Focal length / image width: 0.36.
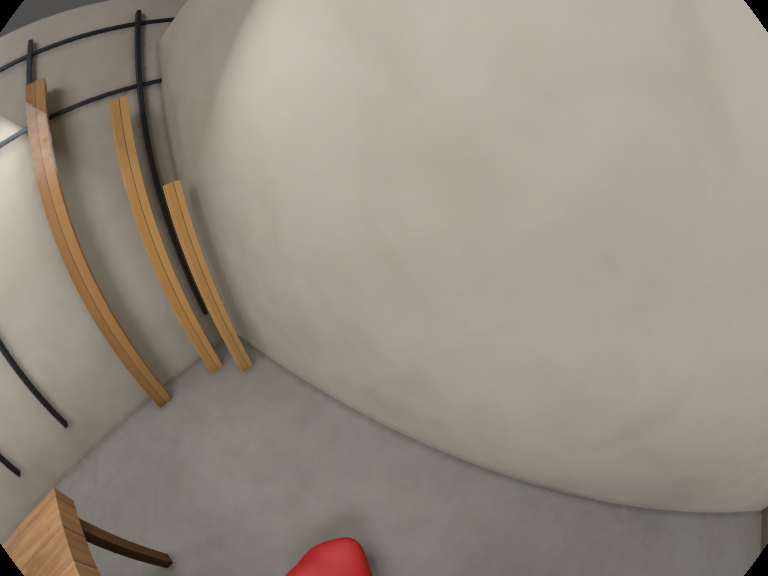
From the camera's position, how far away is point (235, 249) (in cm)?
123.5

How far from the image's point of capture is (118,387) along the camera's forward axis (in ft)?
3.796

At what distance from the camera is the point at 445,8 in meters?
0.328

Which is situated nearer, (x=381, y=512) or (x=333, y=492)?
(x=381, y=512)

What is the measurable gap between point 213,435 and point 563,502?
1.844m

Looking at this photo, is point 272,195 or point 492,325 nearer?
point 492,325

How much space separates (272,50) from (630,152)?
0.916m

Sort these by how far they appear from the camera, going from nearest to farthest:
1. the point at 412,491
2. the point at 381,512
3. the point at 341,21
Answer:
the point at 341,21, the point at 381,512, the point at 412,491

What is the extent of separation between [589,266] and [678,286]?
0.224m

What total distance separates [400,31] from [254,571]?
1.835 metres

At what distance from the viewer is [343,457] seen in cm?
116.4

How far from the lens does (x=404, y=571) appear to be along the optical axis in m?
0.683

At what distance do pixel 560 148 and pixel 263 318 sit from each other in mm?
1512

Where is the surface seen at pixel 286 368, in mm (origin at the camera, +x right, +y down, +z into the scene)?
(-628, 518, 1665)

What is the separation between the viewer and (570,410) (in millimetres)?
640

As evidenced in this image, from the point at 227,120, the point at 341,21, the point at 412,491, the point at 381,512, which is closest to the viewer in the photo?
the point at 341,21

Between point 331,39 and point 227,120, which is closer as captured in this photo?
point 331,39

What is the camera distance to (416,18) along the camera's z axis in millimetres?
366

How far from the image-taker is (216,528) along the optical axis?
30.58 inches

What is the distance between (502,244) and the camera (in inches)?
21.47

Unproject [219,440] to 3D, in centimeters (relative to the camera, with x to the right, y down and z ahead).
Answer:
(-92.0, 85.3, 120.1)

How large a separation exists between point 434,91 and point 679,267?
609 millimetres

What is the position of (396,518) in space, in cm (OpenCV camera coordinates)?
(5.3, 97.8, 89.5)
